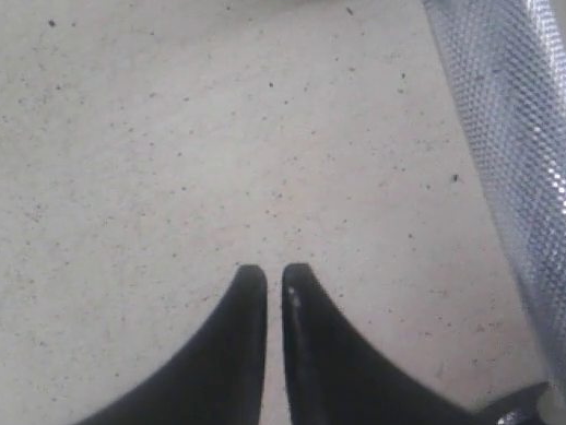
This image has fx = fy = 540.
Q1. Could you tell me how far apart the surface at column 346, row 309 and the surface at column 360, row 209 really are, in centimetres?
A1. 3.1 cm

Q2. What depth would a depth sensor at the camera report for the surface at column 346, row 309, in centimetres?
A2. 16.3 cm

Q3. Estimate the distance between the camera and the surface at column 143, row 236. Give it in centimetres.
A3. 16.0 cm

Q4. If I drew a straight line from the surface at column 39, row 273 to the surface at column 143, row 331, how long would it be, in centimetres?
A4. 3.5 cm

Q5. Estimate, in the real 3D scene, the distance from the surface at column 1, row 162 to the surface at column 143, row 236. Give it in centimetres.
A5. 4.7 cm

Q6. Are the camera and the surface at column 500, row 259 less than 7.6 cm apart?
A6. no

